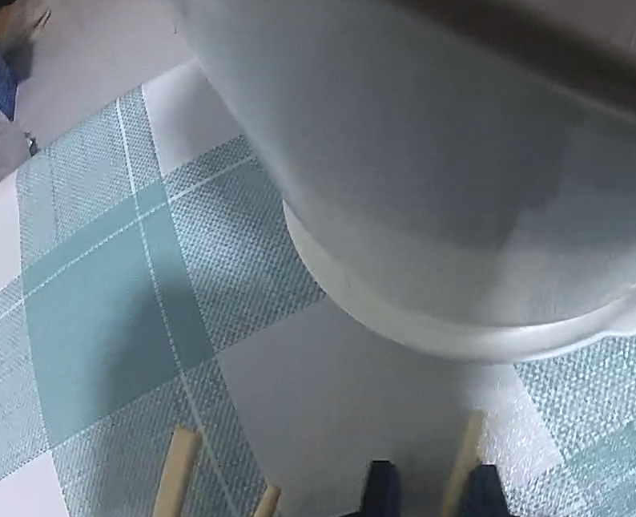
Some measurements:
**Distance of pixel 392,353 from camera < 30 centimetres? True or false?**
True

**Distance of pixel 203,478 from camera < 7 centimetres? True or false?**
False

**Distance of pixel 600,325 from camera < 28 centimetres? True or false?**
True

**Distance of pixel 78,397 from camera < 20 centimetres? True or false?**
True

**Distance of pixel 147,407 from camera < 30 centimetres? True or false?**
True

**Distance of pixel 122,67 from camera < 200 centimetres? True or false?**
True

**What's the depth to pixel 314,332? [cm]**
The depth is 14.8 centimetres.

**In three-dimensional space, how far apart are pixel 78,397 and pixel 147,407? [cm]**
Somewhere around 3.2 centimetres.

